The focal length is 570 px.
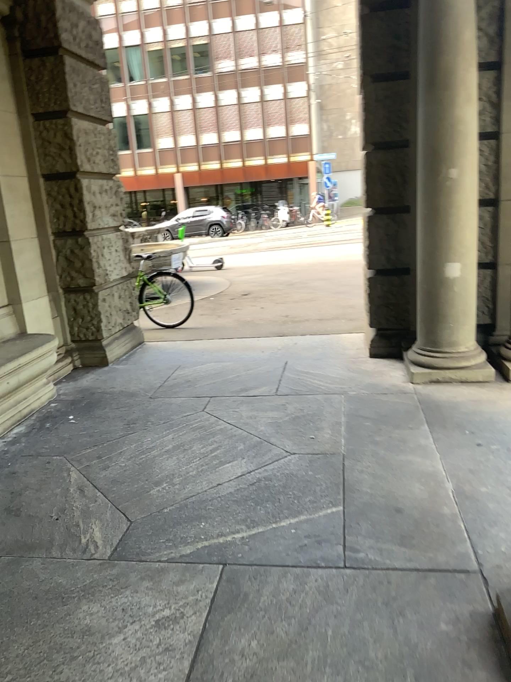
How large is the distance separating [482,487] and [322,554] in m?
0.91

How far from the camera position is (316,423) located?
359 centimetres

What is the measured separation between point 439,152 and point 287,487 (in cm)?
255

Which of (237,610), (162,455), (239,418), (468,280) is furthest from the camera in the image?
(468,280)

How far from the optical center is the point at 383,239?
480 centimetres

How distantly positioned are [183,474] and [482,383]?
230 centimetres

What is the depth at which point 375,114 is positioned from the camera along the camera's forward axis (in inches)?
178

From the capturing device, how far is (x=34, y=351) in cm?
416

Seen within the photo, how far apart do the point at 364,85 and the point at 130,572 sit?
3.91m

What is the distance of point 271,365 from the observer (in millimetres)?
4914

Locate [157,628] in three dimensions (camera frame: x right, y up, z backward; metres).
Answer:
(-0.34, -1.02, -1.96)

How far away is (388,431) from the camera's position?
11.1ft

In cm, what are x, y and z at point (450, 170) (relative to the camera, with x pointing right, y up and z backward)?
(136, 113, -394)

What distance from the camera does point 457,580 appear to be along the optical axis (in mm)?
2082

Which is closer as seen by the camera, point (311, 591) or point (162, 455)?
point (311, 591)

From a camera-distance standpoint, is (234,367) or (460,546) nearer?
(460,546)

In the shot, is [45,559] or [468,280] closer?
[45,559]

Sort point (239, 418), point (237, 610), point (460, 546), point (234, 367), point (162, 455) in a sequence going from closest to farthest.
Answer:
point (237, 610)
point (460, 546)
point (162, 455)
point (239, 418)
point (234, 367)

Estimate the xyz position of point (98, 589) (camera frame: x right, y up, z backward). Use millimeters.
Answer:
(-603, -987, -2197)

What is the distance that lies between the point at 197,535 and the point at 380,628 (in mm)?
910

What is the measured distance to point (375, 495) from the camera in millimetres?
2693

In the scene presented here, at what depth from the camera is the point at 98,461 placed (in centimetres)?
331

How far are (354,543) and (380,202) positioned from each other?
10.2ft
